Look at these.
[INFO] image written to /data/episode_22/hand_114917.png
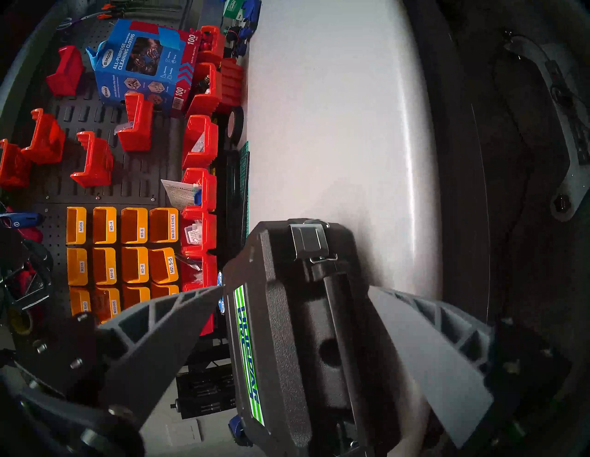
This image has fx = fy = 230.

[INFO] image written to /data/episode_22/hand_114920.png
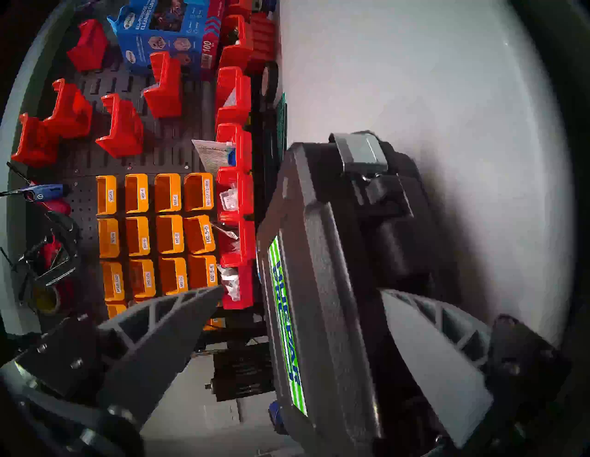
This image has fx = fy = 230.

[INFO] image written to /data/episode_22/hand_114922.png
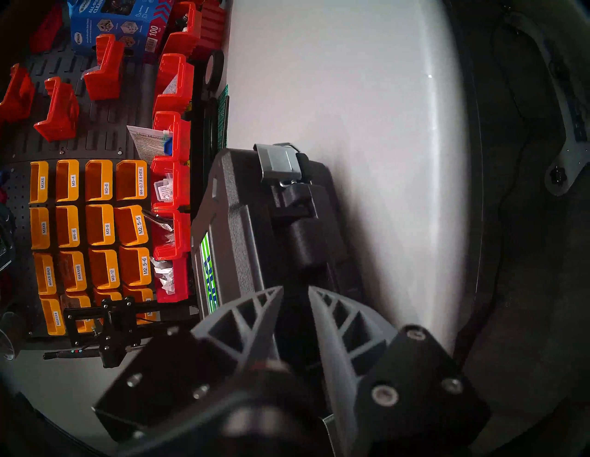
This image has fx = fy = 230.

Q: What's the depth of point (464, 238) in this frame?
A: 141 mm
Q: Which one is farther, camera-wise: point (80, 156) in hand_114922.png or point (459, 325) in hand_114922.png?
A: point (80, 156) in hand_114922.png
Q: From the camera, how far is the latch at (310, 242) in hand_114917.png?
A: 205 mm
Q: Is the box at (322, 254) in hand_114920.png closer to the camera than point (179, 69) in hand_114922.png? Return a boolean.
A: true
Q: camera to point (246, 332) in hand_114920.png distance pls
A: 543 mm
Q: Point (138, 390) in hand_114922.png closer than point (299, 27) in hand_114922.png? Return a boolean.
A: true
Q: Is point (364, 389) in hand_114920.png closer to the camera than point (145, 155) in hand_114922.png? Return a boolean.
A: true
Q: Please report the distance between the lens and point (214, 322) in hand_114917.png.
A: 555 mm
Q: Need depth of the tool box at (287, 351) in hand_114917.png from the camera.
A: 176 mm
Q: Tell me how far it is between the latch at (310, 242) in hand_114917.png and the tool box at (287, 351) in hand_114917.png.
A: 94 mm
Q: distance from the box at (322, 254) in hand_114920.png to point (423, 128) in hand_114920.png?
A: 148 mm
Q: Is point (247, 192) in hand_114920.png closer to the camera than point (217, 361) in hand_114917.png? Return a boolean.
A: true
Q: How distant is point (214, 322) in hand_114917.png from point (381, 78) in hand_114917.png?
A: 603 mm
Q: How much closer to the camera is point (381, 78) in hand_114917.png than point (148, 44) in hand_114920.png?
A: 190 mm
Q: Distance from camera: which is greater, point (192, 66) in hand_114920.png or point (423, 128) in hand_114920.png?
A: point (192, 66) in hand_114920.png
